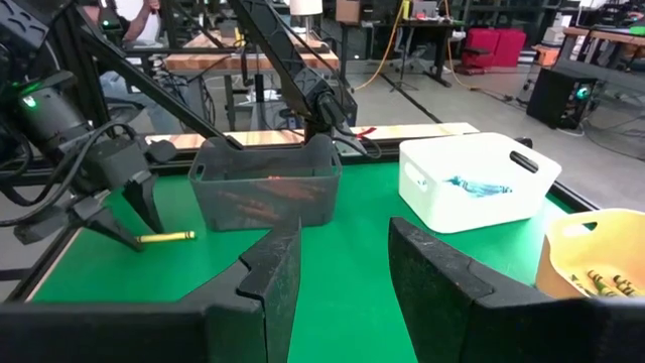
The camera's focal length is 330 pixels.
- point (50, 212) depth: 0.322 meters
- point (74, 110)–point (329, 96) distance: 0.343 meters
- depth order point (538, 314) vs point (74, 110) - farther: point (74, 110)
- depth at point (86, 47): 0.452 meters
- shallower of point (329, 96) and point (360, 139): point (329, 96)
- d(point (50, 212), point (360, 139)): 0.481 meters
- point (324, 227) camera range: 0.452 meters
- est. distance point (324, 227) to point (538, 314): 0.409 meters
